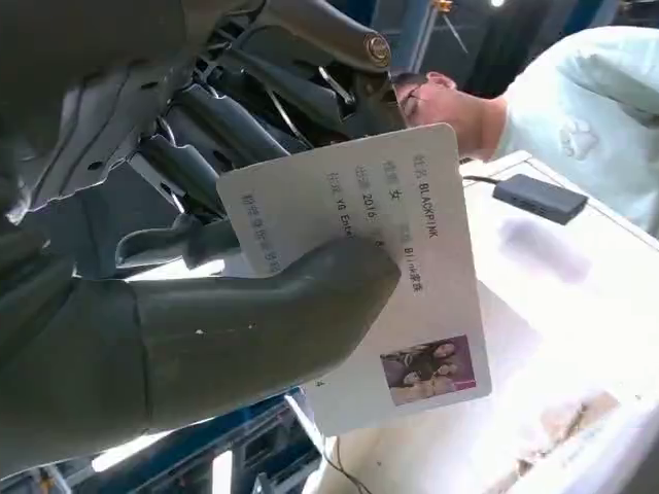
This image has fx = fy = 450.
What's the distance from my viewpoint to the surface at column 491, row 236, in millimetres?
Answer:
389 mm.
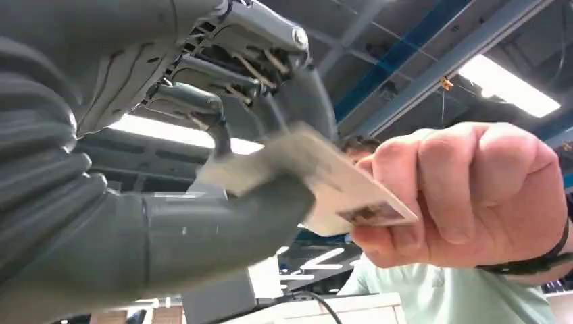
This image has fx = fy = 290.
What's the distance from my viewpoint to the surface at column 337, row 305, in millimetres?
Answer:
367 mm.
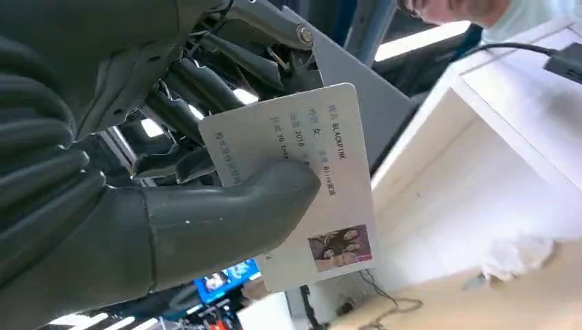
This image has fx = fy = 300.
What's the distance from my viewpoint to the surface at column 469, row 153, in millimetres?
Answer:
542 mm.
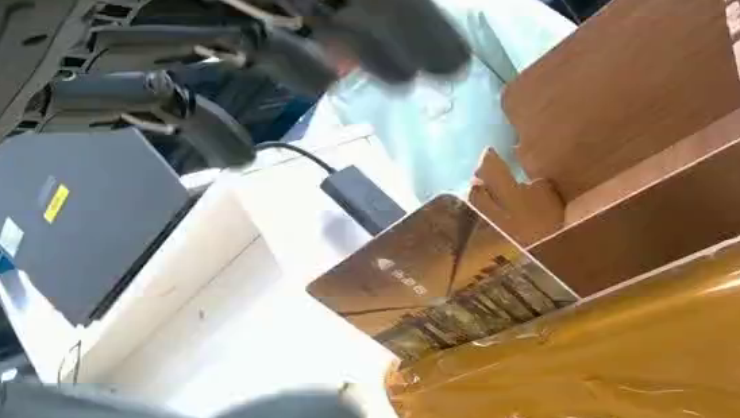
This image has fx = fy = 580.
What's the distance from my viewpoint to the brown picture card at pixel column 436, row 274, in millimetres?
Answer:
131 mm.
